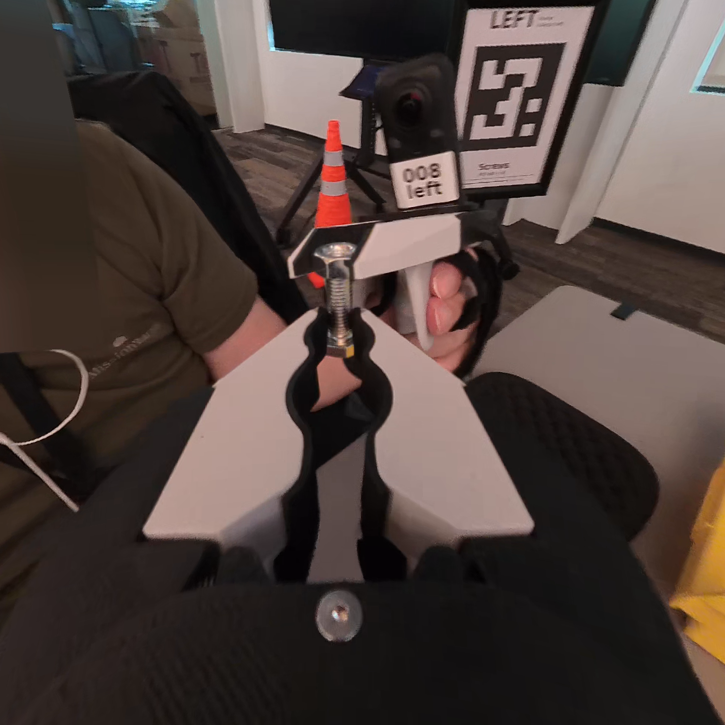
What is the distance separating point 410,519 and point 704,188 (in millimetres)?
2852

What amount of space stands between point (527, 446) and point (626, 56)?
4.378ft

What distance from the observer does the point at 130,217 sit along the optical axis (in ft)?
1.009

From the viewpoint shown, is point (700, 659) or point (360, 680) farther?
point (700, 659)

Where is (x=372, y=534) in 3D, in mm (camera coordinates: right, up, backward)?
(7, -136, -321)

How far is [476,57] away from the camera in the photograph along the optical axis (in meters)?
0.592

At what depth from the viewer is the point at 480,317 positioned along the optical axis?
0.248 m

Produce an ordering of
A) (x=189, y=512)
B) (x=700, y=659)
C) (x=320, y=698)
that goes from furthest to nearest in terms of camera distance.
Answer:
(x=700, y=659) → (x=189, y=512) → (x=320, y=698)

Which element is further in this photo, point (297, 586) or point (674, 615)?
point (674, 615)

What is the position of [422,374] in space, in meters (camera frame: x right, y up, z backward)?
(0.015, -0.003, -0.100)

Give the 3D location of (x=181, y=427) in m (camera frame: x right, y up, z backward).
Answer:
(-0.039, -0.014, -0.082)

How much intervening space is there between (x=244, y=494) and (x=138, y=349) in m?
0.302

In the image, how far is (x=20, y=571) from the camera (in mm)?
295

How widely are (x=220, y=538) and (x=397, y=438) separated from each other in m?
0.037

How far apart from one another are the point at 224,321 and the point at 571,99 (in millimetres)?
700

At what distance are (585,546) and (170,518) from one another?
6.7 centimetres

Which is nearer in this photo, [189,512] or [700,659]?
[189,512]

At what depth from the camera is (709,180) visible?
2.064 m

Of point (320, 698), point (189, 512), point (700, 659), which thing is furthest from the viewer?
point (700, 659)

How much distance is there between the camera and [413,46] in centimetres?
135.1

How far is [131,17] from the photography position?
367.2cm

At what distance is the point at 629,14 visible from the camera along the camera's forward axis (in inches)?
36.58

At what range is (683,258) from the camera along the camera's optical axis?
2.229 m
